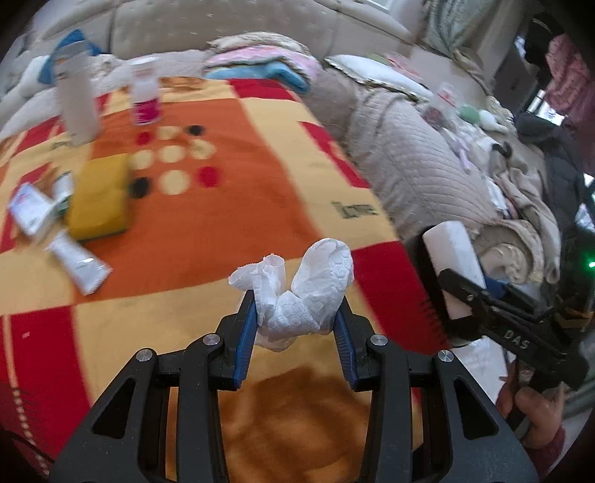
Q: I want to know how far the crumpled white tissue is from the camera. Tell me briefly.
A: Looks like 11.1 centimeters.
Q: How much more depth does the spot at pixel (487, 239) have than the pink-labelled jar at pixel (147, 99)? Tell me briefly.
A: Around 31.6 centimeters deeper.
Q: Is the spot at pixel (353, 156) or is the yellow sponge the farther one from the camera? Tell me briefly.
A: the spot at pixel (353, 156)
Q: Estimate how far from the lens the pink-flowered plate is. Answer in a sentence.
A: I can't tell, because I don't see any pink-flowered plate.
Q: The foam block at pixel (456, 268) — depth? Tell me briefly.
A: Around 16.0 centimeters.
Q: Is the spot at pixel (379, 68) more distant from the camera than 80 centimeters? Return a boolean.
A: true
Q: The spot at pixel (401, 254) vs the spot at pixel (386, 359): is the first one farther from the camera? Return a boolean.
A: true
